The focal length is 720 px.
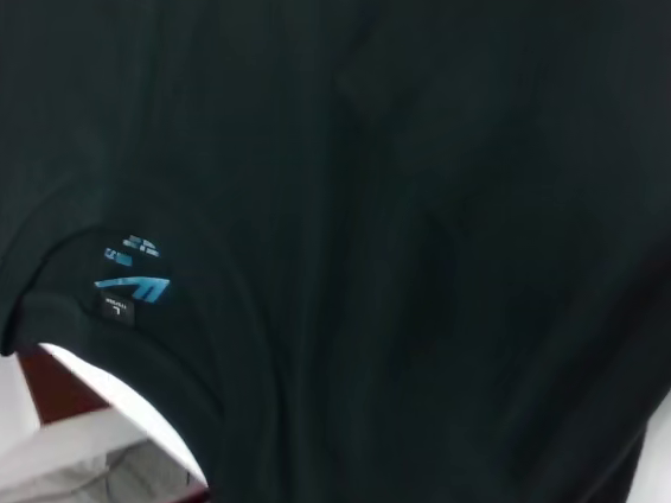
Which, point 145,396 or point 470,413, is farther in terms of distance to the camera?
point 145,396

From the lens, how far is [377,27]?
253 millimetres

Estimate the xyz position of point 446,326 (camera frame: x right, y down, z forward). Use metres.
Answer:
(0.038, 0.026, 0.244)

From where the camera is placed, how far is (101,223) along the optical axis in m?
0.332

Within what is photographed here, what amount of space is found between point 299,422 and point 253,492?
3.8 centimetres

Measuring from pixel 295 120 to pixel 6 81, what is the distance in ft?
0.614

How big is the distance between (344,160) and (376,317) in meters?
0.058

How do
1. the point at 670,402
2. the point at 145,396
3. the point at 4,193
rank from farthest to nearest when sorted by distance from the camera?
the point at 4,193 → the point at 145,396 → the point at 670,402

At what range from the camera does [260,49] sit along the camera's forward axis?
0.928 ft

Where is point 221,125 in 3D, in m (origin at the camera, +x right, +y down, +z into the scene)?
(-0.048, -0.053, 0.299)

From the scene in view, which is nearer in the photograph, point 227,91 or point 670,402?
point 670,402

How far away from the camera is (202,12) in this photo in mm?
300

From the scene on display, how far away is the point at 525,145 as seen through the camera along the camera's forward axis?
22.6 centimetres

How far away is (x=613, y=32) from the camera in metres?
0.209

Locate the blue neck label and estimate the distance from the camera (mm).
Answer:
(152, 288), 322 mm

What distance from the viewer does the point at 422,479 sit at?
0.244 m

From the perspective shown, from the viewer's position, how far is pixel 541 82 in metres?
0.222

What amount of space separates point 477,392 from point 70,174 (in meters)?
0.223
